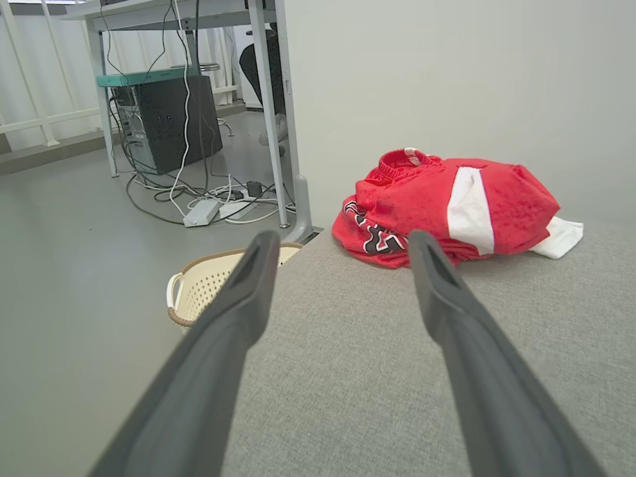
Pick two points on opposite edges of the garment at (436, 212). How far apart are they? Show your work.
Physical size ≈ 23.1 cm
Edge pixels: (346, 199), (546, 230)
Size in the image = √((546 - 346)² + (230 - 199)²) = 202 px
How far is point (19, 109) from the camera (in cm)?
203.7
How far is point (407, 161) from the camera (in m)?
0.486
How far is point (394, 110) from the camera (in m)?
0.804
